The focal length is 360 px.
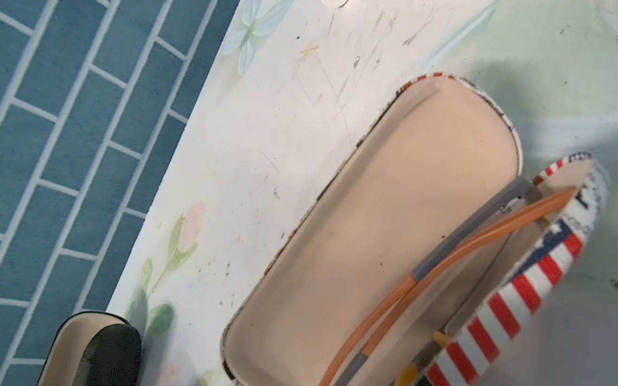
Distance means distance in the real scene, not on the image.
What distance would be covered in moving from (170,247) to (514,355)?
0.318 meters

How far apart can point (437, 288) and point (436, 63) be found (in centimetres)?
12.5

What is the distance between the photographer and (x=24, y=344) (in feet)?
1.523

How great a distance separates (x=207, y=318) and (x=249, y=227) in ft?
0.231

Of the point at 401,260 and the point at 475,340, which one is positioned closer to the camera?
the point at 475,340

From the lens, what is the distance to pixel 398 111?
13.9cm

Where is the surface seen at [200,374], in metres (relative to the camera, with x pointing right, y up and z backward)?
(-0.074, -0.119, -0.262)

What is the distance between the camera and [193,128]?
0.430m

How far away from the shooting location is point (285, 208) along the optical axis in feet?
0.844

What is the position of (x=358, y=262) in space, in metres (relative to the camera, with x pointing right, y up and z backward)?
(0.022, -0.028, -0.152)

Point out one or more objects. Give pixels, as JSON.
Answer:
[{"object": "glasses case", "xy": [359, 258]}]

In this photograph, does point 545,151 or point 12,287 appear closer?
point 545,151

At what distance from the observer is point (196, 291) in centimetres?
30.3

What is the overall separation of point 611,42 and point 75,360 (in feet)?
1.342

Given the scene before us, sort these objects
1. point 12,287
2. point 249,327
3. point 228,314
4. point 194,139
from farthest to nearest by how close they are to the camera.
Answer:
point 12,287 → point 194,139 → point 228,314 → point 249,327

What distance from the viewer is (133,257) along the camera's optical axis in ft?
1.399

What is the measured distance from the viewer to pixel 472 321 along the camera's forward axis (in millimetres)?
84

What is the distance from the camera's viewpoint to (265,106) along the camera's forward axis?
0.326 meters
